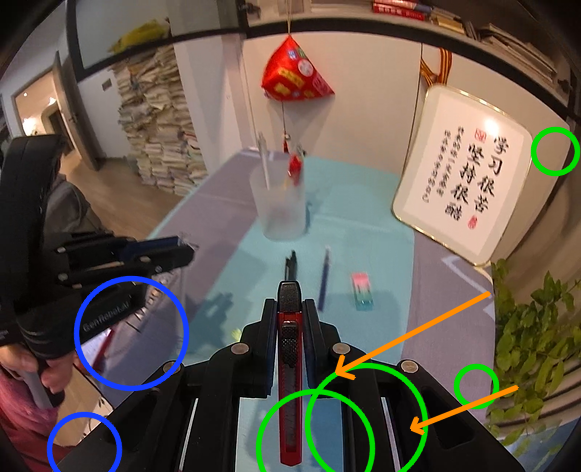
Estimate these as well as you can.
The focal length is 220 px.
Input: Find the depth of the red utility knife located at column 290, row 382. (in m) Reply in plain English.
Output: 0.093 m from the camera.
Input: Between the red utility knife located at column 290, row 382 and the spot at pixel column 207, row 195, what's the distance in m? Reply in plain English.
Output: I get 0.395 m.
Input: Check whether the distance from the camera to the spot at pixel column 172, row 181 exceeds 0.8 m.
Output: Yep.
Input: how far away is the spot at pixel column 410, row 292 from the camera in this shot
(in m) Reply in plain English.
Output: Estimated at 0.254 m.
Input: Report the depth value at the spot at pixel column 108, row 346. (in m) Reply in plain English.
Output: The spot at pixel column 108, row 346 sits about 0.221 m away.
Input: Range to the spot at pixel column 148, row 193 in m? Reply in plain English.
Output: It's roughly 1.410 m from the lens.
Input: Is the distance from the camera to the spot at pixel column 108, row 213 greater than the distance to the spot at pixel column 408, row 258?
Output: Yep.
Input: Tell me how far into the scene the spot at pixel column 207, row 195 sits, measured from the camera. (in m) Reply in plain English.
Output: Depth: 0.413 m.
